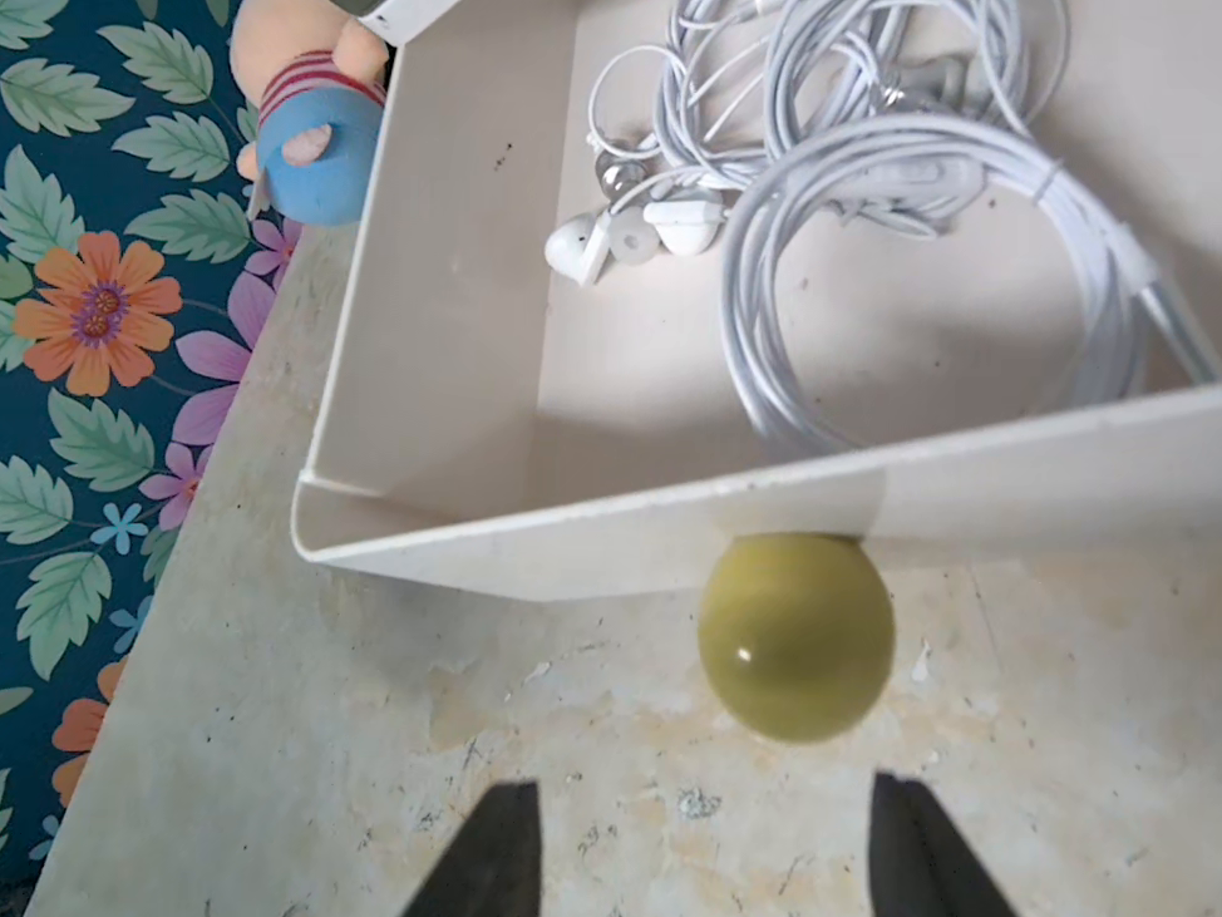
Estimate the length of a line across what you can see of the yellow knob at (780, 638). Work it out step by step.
Actual size ≈ 2.7 cm
Edges: (696, 638), (896, 638)
Size in the image = 896 − 696 = 200 px
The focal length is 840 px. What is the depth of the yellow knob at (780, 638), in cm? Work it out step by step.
Distance = focal length × actual size ÷ size in the image = 840 × 2.7 ÷ 200 = 11.3 cm
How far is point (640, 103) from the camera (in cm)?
21.8
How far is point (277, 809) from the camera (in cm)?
36.6
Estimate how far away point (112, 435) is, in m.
0.608
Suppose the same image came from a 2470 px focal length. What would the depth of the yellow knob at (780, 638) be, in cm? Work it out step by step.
Distance = focal length × actual size ÷ size in the image = 2470 × 2.7 ÷ 200 = 33.3 cm
